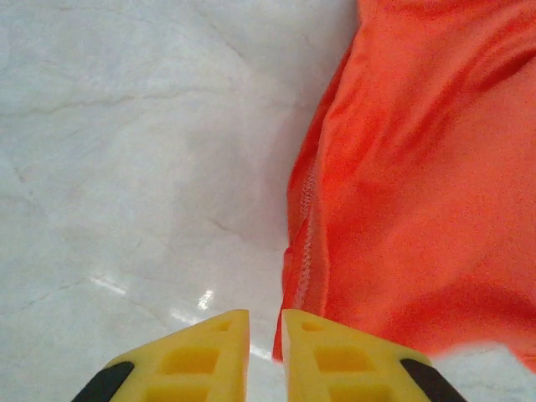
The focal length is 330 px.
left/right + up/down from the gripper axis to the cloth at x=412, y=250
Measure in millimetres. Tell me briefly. It's 100 mm to the right and 53 mm down.
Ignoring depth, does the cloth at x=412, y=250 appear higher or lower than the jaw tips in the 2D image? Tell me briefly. In the 2D image, the cloth at x=412, y=250 appears higher than the jaw tips.
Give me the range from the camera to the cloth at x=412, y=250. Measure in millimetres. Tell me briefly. Approximately 219 mm.
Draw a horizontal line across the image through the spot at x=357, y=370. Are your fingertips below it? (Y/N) N.
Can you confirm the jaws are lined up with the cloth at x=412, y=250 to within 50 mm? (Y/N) N.
